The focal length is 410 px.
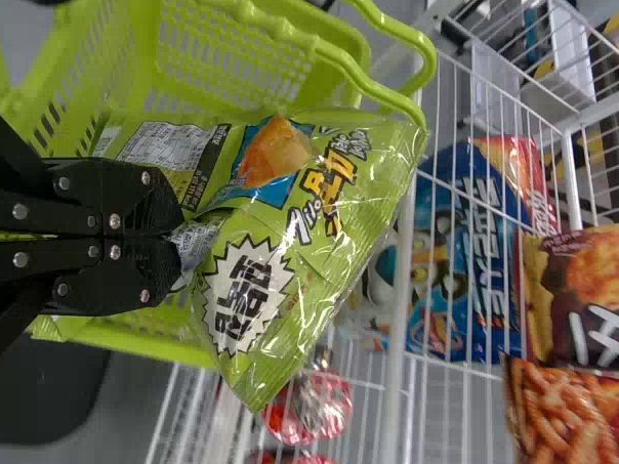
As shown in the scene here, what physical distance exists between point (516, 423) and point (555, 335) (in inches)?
3.37

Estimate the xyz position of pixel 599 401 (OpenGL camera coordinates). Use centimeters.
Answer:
(20.9, -12.3, -28.3)

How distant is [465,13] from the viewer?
230.9cm

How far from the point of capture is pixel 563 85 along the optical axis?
5.643 feet

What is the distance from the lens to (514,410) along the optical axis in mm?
318

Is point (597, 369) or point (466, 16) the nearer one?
point (597, 369)

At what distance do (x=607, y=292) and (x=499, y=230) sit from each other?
0.450 feet

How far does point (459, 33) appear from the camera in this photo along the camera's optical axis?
229.5 centimetres

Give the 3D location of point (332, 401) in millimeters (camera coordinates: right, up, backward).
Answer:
(36, -261, -618)

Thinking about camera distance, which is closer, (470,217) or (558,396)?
(558,396)

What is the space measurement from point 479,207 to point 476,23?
8.029ft

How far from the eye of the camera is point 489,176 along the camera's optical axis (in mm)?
466

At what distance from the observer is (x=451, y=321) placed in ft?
1.447

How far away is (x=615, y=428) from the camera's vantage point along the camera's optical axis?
0.891 ft

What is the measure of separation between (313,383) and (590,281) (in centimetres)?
41.3

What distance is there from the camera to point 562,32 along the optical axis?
181.4 cm

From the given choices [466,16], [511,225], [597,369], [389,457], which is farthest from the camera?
[466,16]

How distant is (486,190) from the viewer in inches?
18.22

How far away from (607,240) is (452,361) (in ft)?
0.651

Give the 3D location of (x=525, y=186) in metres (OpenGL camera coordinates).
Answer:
(0.253, 0.053, -0.465)

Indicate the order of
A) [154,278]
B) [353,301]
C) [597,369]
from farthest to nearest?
[353,301] → [597,369] → [154,278]

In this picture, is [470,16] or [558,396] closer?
[558,396]

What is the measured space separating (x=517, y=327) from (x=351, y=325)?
0.216 m
